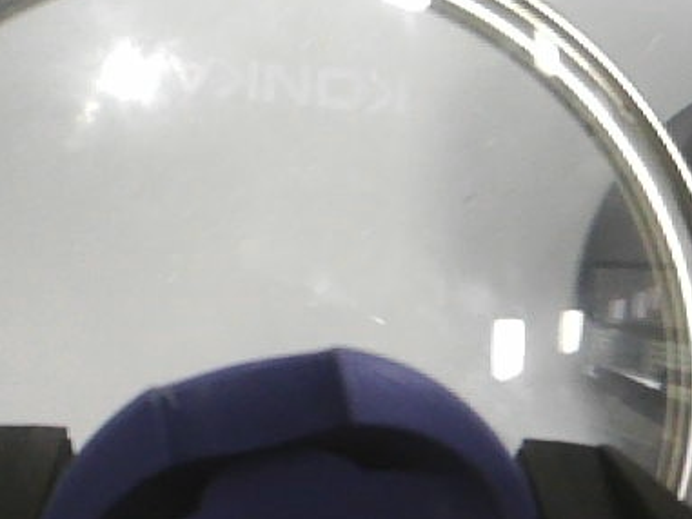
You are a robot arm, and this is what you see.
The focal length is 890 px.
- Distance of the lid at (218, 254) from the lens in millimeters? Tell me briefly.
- 300 mm or so.
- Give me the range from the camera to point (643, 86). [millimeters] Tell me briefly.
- Estimated at 303 mm.
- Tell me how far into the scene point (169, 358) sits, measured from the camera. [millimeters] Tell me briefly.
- Roughly 299 mm.
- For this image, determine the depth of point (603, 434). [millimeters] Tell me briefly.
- The depth is 303 mm.
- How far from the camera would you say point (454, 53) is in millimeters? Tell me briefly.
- It's about 303 mm away.
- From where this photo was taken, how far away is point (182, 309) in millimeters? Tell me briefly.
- I'd say 299 mm.
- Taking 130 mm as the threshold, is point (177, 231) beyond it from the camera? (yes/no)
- yes
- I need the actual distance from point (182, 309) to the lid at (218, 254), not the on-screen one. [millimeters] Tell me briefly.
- My estimate is 22 mm.
